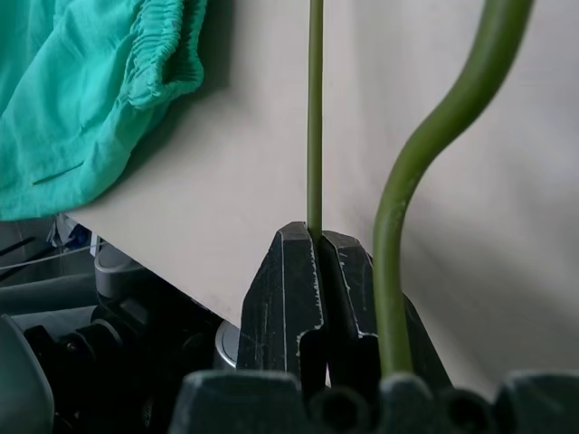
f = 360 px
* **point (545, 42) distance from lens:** 9.4 cm
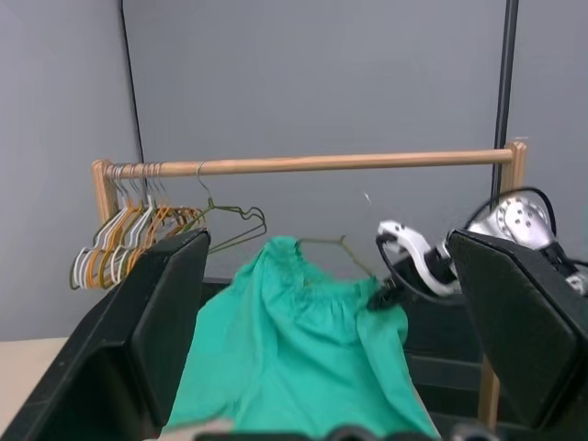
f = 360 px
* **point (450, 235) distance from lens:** 10.6 cm
